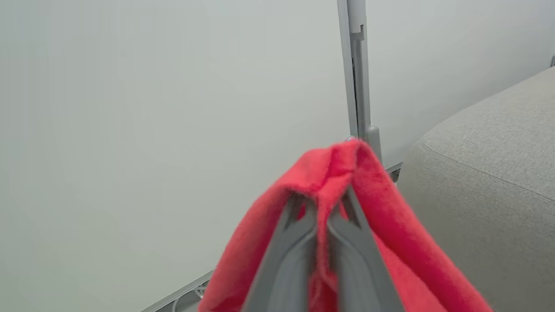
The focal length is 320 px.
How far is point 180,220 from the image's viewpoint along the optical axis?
0.672 meters

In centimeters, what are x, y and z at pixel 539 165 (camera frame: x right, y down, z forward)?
(35.4, 1.2, 38.0)

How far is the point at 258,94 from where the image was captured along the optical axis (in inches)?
25.77

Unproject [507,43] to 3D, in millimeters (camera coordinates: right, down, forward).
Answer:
(807, -401, 1006)

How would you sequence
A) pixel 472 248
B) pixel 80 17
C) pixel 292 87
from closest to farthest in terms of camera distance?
1. pixel 472 248
2. pixel 80 17
3. pixel 292 87

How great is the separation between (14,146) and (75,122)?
0.084m

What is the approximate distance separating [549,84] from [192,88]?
2.279 feet

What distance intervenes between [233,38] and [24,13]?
288mm

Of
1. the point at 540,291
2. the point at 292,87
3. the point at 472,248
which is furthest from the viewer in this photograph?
the point at 292,87

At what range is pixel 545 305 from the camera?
36.0cm

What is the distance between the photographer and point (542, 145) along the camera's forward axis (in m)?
0.404

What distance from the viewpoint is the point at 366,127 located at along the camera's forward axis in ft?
2.716

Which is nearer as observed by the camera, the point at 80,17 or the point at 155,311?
the point at 80,17

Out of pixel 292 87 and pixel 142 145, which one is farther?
pixel 292 87

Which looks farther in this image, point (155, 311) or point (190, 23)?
point (155, 311)

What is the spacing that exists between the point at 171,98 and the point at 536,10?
1.278 meters

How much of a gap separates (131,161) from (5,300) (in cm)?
30.3

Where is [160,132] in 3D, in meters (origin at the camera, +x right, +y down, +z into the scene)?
(-0.200, -0.042, 0.596)

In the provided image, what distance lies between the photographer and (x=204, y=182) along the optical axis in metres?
0.667

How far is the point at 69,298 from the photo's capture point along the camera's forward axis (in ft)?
2.042

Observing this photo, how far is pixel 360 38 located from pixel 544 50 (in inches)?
39.47

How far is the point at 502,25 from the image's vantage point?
0.958m

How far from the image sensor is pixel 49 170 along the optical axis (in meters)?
0.540
